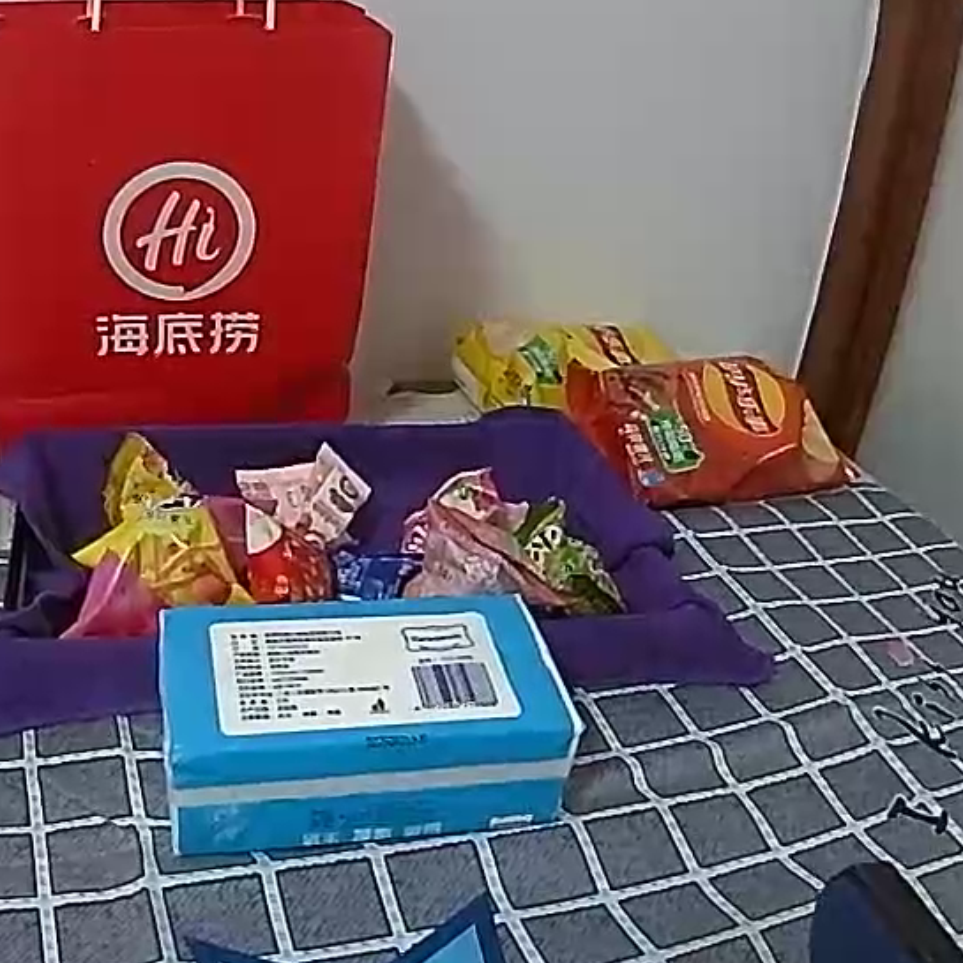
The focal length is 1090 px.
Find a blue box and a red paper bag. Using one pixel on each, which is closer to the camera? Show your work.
Blue box: at (317, 727), depth ≈ 39.3 cm
Red paper bag: at (170, 161), depth ≈ 54.9 cm
Compare the depths: 39.3 < 54.9
Closer to the camera: blue box
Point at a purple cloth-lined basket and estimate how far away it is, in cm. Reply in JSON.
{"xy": [13, 679], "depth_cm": 44.6}
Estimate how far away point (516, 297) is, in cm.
80.3
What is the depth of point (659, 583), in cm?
54.0
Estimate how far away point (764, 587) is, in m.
0.597
